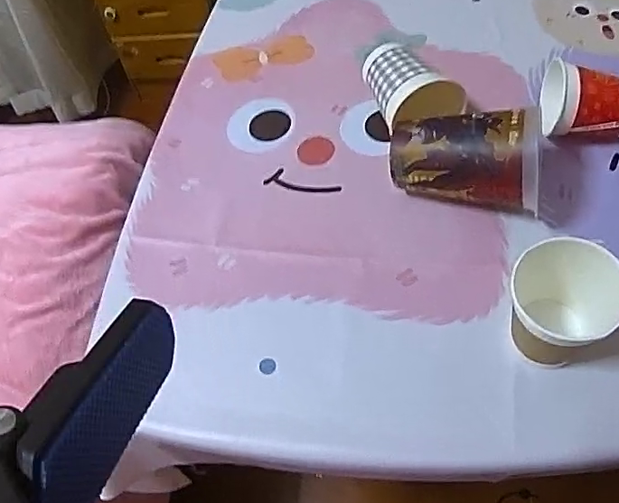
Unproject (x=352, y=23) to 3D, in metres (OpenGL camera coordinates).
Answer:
(0.046, 0.264, -0.605)

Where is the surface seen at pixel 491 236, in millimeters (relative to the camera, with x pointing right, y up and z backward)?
(148, 10, -440)

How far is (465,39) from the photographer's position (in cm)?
56.3

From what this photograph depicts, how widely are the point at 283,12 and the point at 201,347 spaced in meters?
0.421

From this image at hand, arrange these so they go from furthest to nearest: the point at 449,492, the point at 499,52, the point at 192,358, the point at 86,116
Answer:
the point at 86,116 → the point at 449,492 → the point at 499,52 → the point at 192,358

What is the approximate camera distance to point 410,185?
1.457 feet

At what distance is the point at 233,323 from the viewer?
44.3 centimetres

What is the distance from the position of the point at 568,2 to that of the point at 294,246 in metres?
0.451

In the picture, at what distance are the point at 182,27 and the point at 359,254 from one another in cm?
110.3

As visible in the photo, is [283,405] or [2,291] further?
[2,291]

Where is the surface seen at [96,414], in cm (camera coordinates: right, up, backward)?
(-3.9, -3.1, -9.3)

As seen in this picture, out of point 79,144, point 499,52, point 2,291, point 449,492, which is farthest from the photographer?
point 449,492

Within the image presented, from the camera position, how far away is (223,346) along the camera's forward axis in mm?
436

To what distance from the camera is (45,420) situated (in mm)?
83

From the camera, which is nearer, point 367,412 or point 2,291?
point 367,412

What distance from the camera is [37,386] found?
1.959 ft

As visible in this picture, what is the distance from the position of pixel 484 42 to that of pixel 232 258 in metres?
0.356

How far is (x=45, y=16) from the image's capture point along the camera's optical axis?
4.099 ft

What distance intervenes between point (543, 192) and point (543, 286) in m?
0.114

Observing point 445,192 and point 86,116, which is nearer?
point 445,192

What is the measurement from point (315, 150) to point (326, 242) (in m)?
0.101

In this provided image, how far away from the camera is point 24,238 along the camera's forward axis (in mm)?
680

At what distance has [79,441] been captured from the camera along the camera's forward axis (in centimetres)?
8.7
